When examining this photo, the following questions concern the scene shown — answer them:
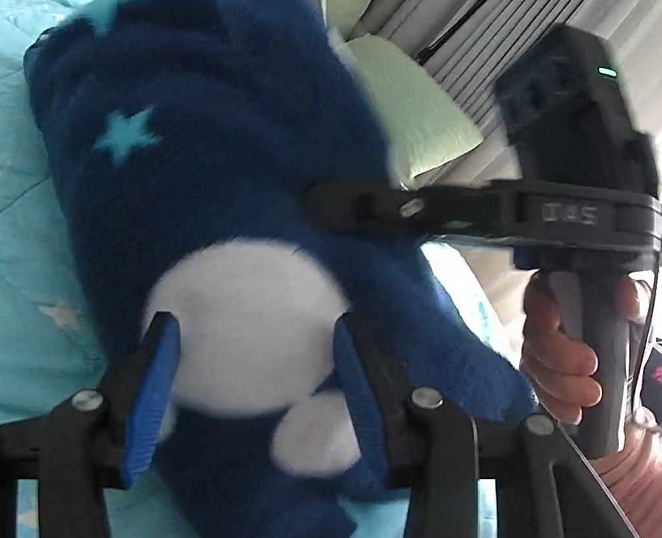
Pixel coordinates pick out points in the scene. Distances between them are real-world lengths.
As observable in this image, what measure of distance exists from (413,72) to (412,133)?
0.849 ft

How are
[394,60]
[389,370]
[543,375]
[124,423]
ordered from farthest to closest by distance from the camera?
[394,60] → [543,375] → [389,370] → [124,423]

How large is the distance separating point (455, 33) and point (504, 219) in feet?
4.469

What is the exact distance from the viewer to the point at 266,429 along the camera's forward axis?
0.121m

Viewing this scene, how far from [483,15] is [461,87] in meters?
0.269

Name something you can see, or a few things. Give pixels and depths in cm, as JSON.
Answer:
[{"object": "dark blue fleece garment", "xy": [208, 175], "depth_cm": 13.4}]

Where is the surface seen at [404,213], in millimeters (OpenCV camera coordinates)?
(24, -18, 130)

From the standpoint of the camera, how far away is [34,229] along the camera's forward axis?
170 mm

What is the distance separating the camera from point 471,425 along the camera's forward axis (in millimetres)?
76

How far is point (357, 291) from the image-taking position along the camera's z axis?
0.136 m

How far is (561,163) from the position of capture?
153 millimetres

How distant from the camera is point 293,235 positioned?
0.136 m

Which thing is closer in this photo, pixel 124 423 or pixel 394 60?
pixel 124 423

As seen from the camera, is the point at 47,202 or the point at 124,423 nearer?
the point at 124,423

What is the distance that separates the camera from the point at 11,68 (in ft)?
0.663

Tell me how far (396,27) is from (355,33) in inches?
6.34

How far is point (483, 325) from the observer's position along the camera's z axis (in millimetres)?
658

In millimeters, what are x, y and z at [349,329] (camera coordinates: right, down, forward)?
(5, 16, 110)
